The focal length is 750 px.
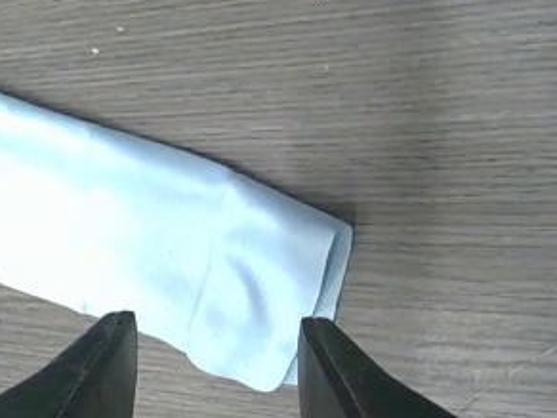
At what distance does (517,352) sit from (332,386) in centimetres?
13.0

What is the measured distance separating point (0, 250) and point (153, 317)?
0.066 meters

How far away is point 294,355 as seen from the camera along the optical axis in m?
0.239

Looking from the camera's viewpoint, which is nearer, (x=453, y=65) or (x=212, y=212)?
(x=453, y=65)

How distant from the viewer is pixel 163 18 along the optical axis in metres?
0.237

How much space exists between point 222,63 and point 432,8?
64mm

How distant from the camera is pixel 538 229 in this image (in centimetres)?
21.1

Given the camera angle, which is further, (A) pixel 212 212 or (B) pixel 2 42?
(B) pixel 2 42

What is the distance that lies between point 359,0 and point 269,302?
0.308 ft

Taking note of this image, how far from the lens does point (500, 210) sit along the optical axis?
0.701 ft

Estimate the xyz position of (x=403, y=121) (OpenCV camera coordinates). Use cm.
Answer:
(3.5, -2.5, 21.8)

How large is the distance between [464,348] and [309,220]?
5.9 centimetres

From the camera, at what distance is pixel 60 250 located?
0.263 m

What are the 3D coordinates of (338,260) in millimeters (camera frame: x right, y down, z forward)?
(18, 16, 228)

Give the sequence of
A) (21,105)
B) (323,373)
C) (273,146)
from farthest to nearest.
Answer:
(21,105) > (273,146) > (323,373)

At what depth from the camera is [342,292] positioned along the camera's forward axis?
0.764ft

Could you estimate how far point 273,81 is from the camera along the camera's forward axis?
0.750ft

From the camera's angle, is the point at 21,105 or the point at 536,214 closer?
the point at 536,214

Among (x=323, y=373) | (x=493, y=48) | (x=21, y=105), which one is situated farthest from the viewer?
(x=21, y=105)

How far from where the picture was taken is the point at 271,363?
0.241 meters

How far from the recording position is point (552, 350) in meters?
0.215

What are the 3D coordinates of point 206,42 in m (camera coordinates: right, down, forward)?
(-0.022, -0.051, 0.233)
